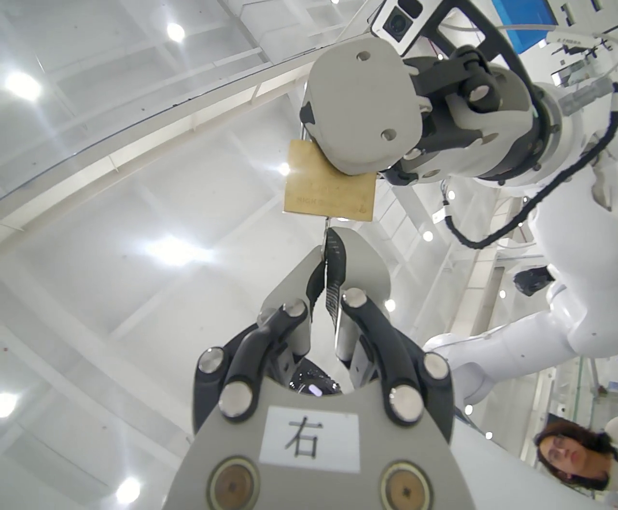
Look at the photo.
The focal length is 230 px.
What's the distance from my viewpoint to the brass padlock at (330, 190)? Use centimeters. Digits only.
11.3
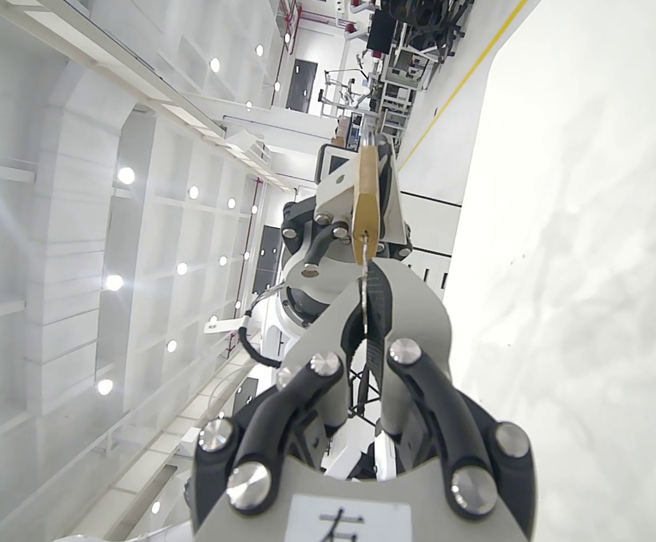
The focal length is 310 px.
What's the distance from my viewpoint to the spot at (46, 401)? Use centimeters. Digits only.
308.1
